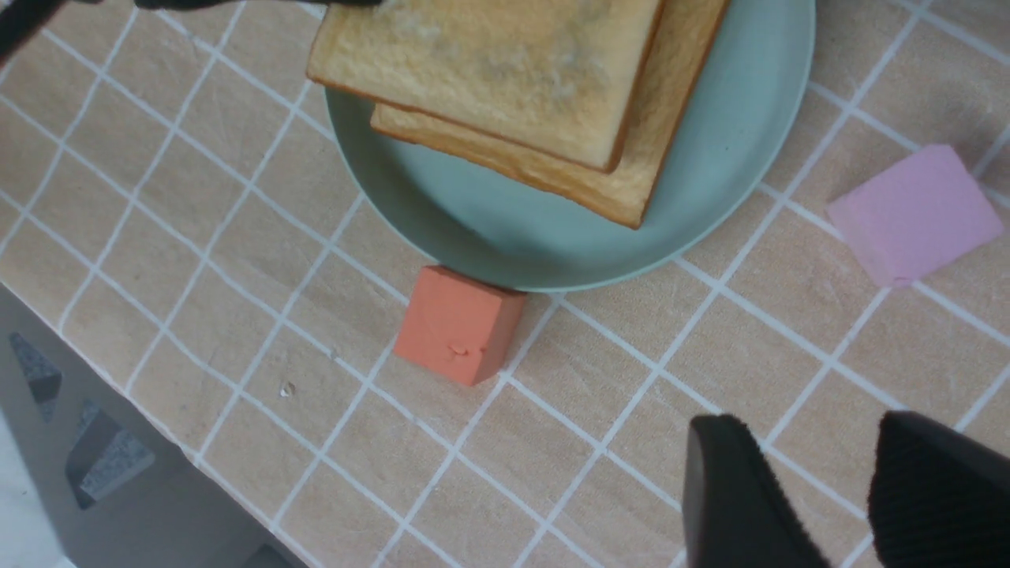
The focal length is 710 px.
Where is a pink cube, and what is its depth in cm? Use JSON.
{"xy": [917, 215], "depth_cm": 22.7}
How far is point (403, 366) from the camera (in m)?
0.306
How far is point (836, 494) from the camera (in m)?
0.267
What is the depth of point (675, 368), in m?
0.280
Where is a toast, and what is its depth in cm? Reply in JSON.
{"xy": [615, 194], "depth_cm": 26.7}
